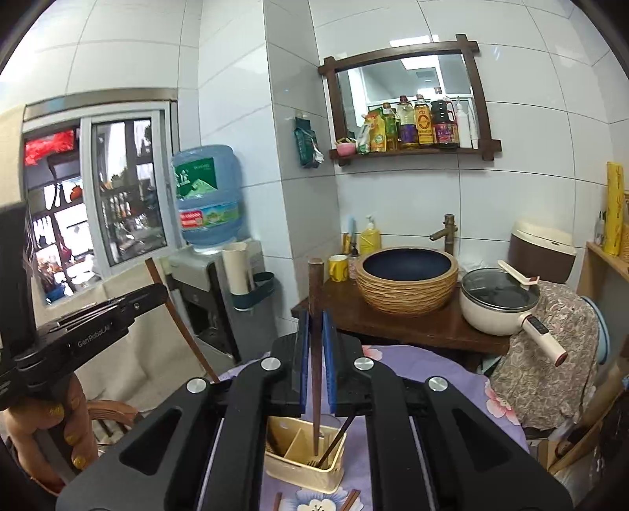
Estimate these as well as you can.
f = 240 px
**Question:** Find out if the surface at x=446, y=211 is farther than 60 centimetres from the camera
**Answer:** Yes

**Question:** Compute the norm of the vector from the surface at x=297, y=310 to the surface at x=446, y=211. A rough figure will do. Use a full sentence.
**Answer:** distance from the surface at x=297, y=310 to the surface at x=446, y=211 is roughly 75 centimetres

**Question:** Give the depth of the surface at x=374, y=202 relative to the camera. A rough figure will do. Use a full sentence.
**Answer:** The z-distance from the camera to the surface at x=374, y=202 is 109 centimetres.

**Question:** Would you say the surface at x=290, y=150 or the surface at x=404, y=212 is farther from the camera? Use a full sentence.
**Answer:** Out of the surface at x=290, y=150 and the surface at x=404, y=212, the one further from the camera is the surface at x=404, y=212.

**Question:** In this picture, how far from the camera is the surface at x=297, y=310? A rough figure will do. Use a full sentence.
**Answer:** From the viewpoint of this photo, the surface at x=297, y=310 is 91 centimetres away.

**Question:** What is the depth value of the surface at x=308, y=102? A rough figure will do. Use a full sentence.
**Answer:** The distance between the lens and the surface at x=308, y=102 is 93 centimetres.

